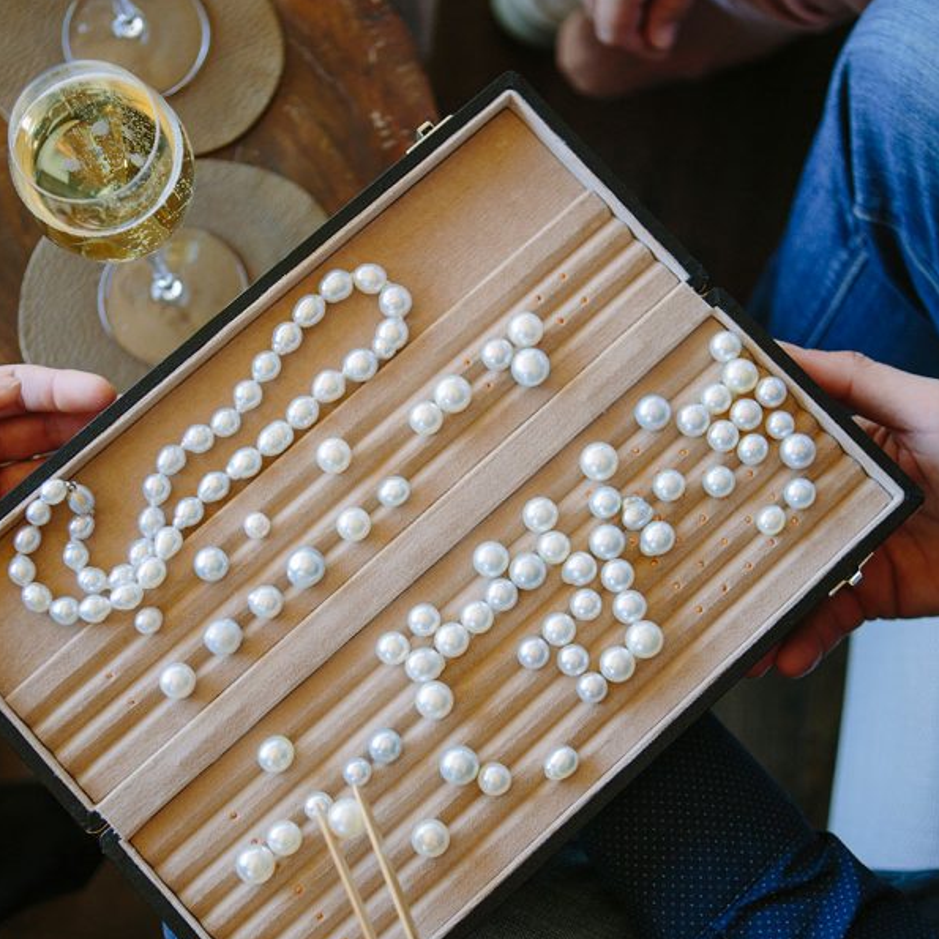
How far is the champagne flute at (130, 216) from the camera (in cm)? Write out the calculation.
Edges: (38, 76), (203, 327)
Actual span ≈ 17.2 cm
Apparent span = √((203 - 38)² + (327 - 76)²) = 300 px
Focal length ≈ 1180 px
Depth = focal length × actual span / apparent span = 1180 × 17.2 / 300 = 67.7 cm
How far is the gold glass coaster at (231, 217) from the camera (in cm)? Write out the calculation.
Edges: (28, 362), (258, 169)
Actual span ≈ 21.5 cm
Apparent span = √((258 - 28)² + (362 - 169)²) = 300 px
Depth = focal length × actual span / apparent span = 1180 × 21.5 / 300 = 84.6 cm
